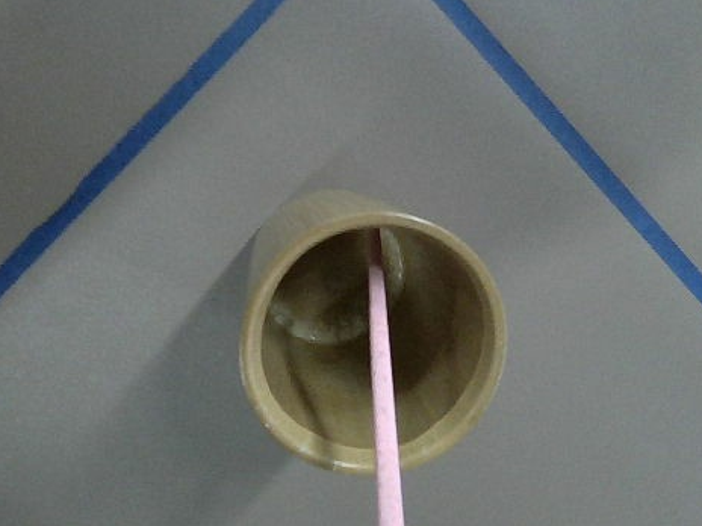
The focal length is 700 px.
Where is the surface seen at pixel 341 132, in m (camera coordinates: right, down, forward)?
(-0.005, -0.060, 0.323)

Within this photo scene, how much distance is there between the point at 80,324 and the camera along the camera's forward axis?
322 mm

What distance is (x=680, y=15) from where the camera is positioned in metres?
0.332

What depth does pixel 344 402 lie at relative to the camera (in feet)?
0.860

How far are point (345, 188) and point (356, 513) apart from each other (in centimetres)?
16.5

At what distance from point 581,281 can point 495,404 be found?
0.075 meters

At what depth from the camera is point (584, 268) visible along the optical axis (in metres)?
0.349

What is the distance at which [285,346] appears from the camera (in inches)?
11.73

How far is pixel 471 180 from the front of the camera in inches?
13.16

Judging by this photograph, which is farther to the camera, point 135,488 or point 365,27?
point 135,488

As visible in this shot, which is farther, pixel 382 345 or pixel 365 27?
pixel 365 27

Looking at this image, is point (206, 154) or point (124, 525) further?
point (124, 525)

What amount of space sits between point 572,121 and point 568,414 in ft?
0.485

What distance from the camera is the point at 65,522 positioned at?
13.25 inches

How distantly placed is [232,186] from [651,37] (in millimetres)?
209

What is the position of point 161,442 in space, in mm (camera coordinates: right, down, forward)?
(-92, 87, 337)

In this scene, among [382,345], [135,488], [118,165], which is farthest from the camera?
[135,488]

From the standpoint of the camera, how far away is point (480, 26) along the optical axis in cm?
32.2

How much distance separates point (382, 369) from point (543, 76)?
7.45 inches

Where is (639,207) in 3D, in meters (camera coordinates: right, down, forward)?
(0.141, -0.027, 0.347)

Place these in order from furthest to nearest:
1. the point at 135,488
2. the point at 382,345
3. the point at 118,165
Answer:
the point at 135,488
the point at 118,165
the point at 382,345

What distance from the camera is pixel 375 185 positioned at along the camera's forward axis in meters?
0.329

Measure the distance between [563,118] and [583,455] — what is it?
17.3 cm
